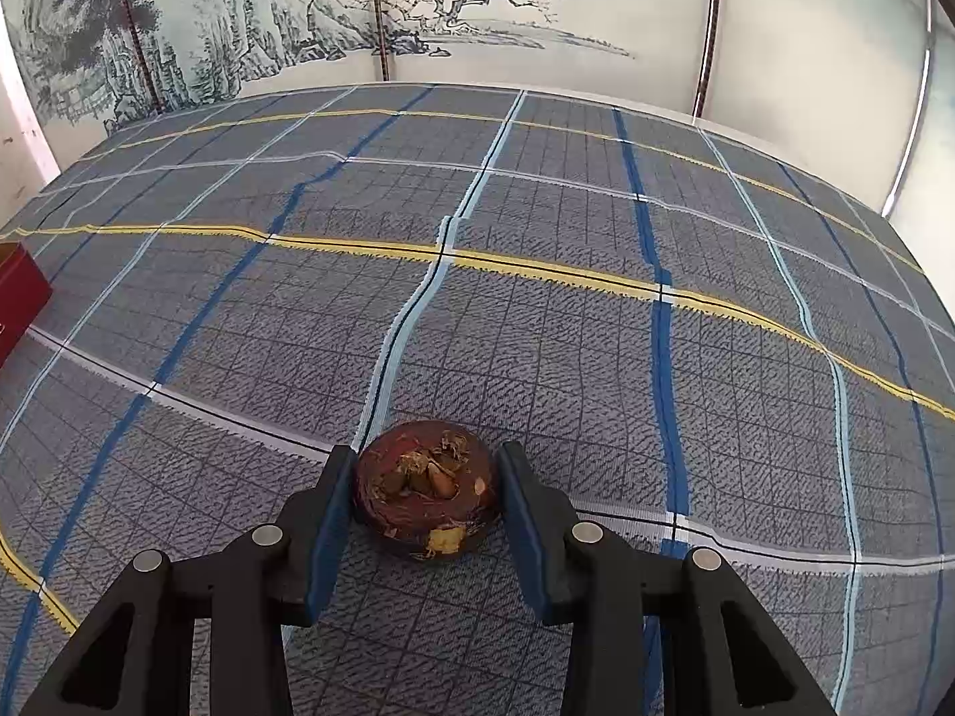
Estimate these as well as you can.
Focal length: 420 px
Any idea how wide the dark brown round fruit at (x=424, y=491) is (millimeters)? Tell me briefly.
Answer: The breadth of the dark brown round fruit at (x=424, y=491) is about 37mm.
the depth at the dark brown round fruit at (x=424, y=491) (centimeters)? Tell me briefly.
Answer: Looking through the camera, the dark brown round fruit at (x=424, y=491) is about 10.3cm away.
